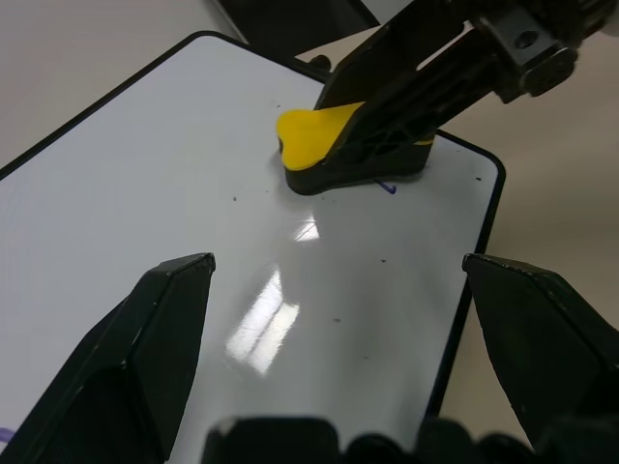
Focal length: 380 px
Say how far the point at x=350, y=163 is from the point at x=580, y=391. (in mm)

approx. 117 millimeters

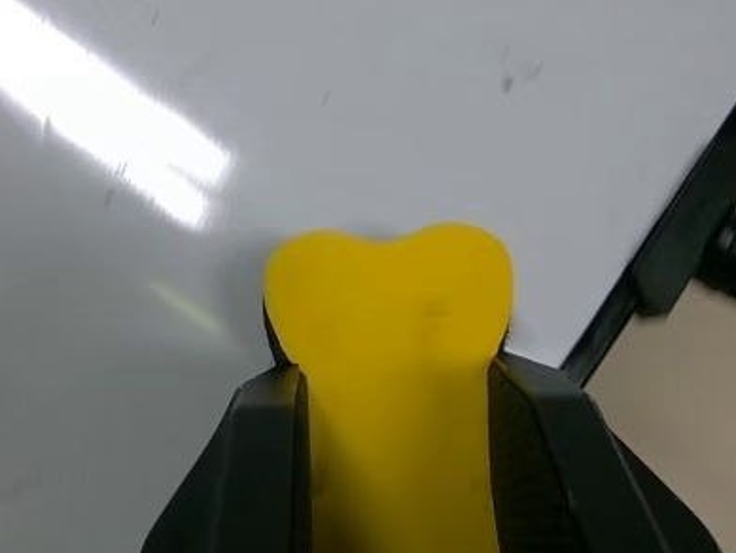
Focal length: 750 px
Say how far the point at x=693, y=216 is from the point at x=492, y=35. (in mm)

approx. 43 millimeters

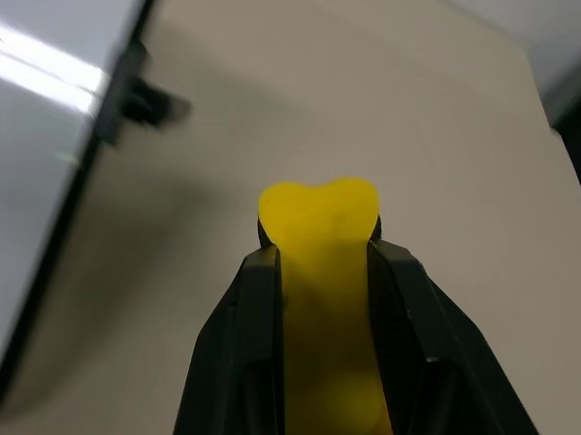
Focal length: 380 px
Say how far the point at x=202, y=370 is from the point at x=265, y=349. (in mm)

approx. 11 millimeters

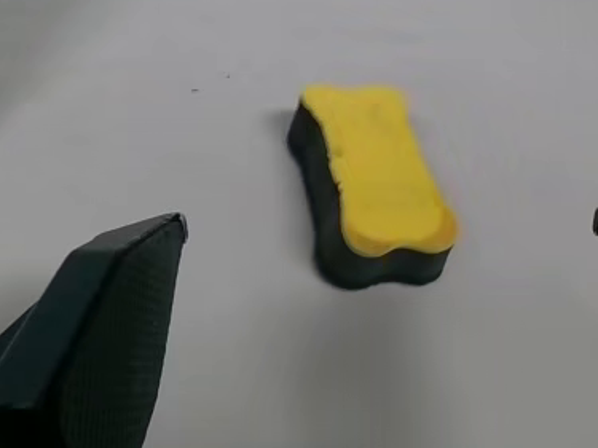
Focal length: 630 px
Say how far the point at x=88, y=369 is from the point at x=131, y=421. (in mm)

approx. 17 millimeters

